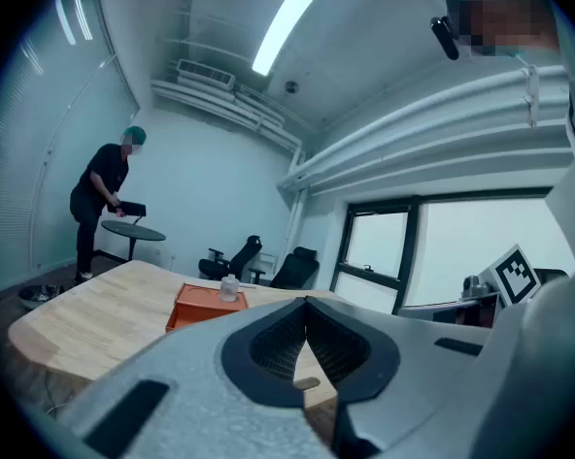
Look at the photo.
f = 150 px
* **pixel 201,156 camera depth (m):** 2.06
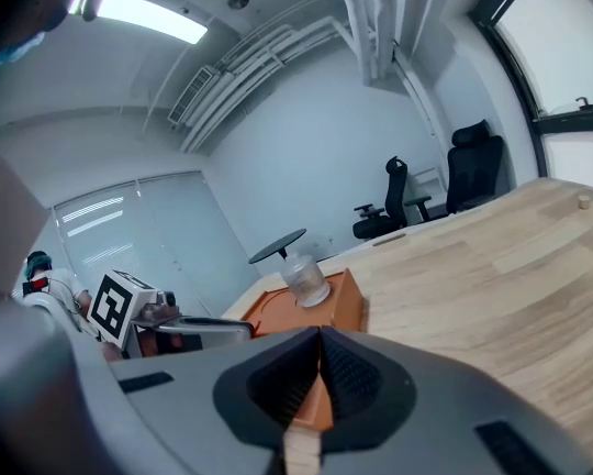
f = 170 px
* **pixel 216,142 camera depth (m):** 2.56
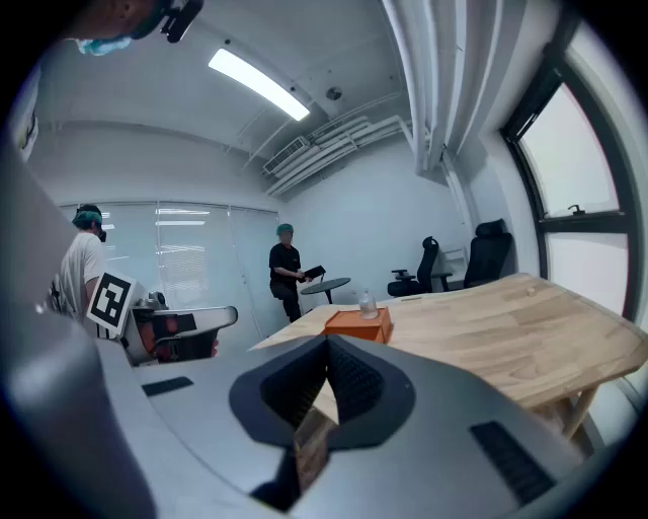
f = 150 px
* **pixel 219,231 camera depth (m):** 2.05
